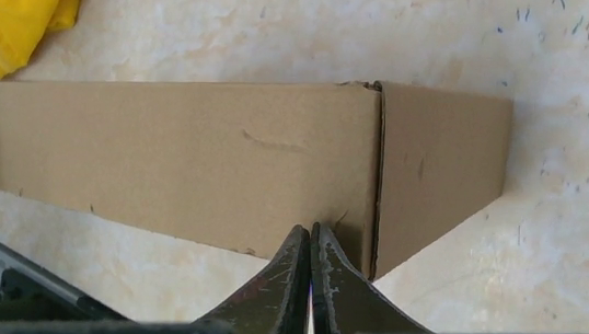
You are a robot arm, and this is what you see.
The spot at 84,57 sits 551 millimetres from the camera.
From the lens, the spot at 97,292 is about 518 millimetres away.
Of the two, the spot at 20,42 and the spot at 41,90, the one nearest the camera is the spot at 41,90.
